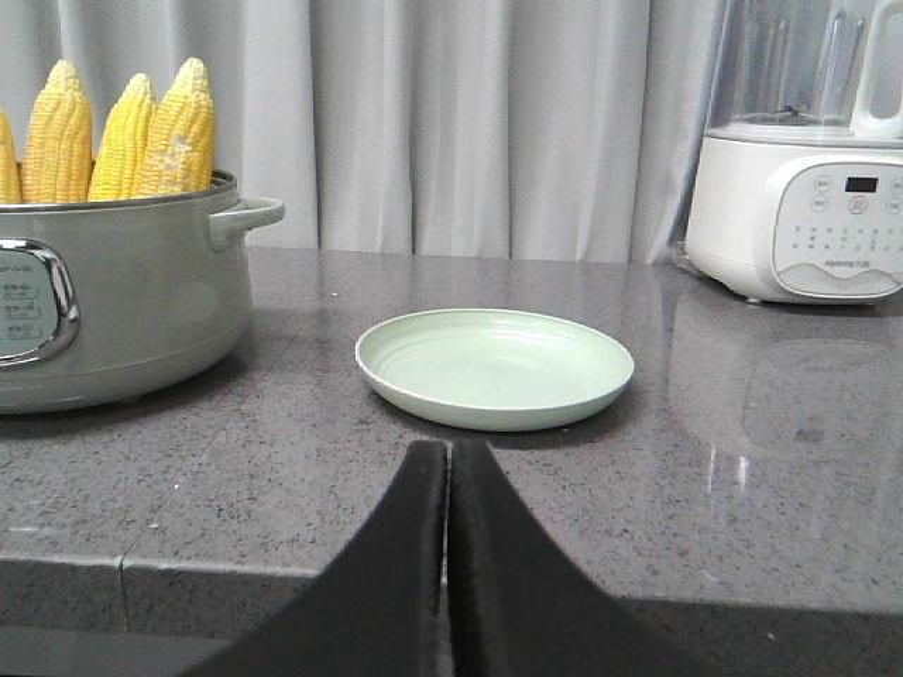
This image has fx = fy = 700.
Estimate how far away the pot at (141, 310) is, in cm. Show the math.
Actual size ≈ 11.8 cm
Endpoints: (124, 201), (154, 389)
Apparent size = √((154 - 124)² + (389 - 201)²) = 190 px
Depth = focal length × actual size / apparent size = 700 × 11.8 / 190 = 43.5 cm
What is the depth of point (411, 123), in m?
0.865
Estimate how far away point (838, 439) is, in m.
0.449
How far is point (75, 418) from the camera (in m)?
0.436
